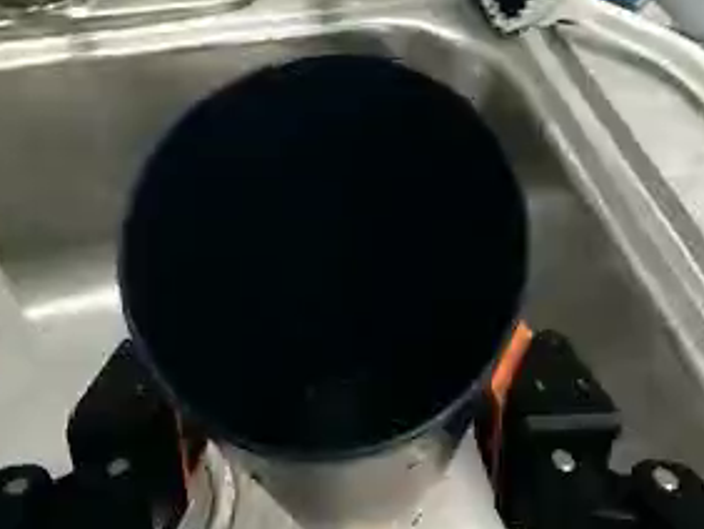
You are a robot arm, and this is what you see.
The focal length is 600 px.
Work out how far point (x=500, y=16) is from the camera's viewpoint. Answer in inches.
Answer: 14 inches.
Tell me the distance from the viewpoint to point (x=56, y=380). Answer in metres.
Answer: 0.44 metres.
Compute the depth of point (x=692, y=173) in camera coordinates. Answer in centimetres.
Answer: 34 centimetres.
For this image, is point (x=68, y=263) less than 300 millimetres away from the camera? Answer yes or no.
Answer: No.
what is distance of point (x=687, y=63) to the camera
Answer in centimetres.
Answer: 35 centimetres.
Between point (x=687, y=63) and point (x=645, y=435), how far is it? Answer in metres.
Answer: 0.22 metres.
